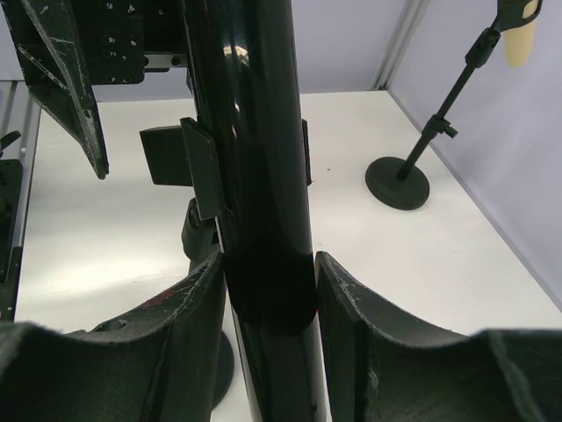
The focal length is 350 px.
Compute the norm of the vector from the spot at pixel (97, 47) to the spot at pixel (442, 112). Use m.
That's roughly 0.445m.
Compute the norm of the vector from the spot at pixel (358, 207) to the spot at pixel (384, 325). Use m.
That's roughly 0.497m.
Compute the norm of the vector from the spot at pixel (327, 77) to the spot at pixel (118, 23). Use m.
That's roughly 0.689m.
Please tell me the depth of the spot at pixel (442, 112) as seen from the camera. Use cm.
It's roughly 48.1cm from the lens.
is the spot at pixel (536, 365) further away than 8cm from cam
no
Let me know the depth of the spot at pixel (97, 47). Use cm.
18.2cm.
